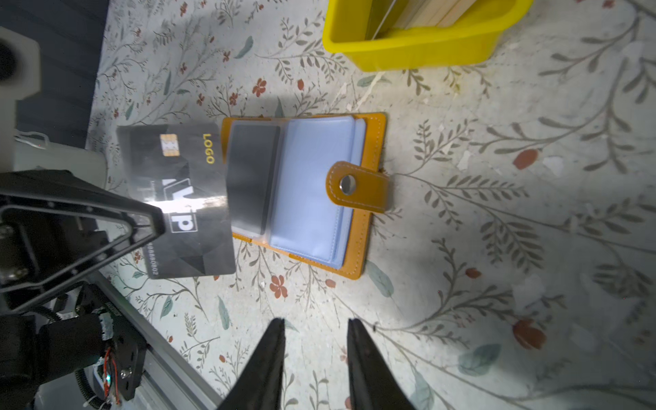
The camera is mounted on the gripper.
<question>To close up the packing gap between the gripper and the black VIP credit card at pixel (174, 167), which direction should the black VIP credit card at pixel (174, 167) be pushed, as seen from the camera, right or left?</question>
<answer>right</answer>
<question>When packing items in order from the camera's right side to its left side, would the gripper be packed before the black VIP credit card at pixel (174, 167)?</question>
<answer>yes</answer>
